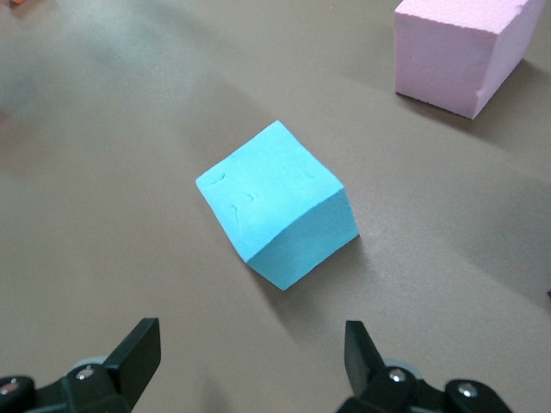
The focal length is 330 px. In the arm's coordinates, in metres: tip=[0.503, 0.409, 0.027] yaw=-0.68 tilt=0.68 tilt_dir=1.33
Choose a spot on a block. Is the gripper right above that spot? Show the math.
Block: at (280, 206)
Spot straight below the gripper: (280, 337)
Offset right in the picture ≈ 0.021 m
Offset up in the picture ≈ 0.053 m
Picture right, in the arm's axes = (cos(yaw), sin(yaw)) = (cos(-0.68), sin(-0.68)) = (0.778, -0.629)
Picture up, in the arm's axes = (-sin(yaw), cos(yaw)) = (0.629, 0.778)
Move = offset right × picture right + offset up × picture up = 0.021 × (0.778, -0.629) + 0.053 × (0.629, 0.778) = (0.050, 0.028) m
New position = tip + move = (0.503, 0.409) + (0.050, 0.028) = (0.553, 0.437) m
Distance to move = √(0.050² + 0.028²) = 0.057 m
Lined up (within 0.02 m)? 0.057 ≥ 0.02, so no
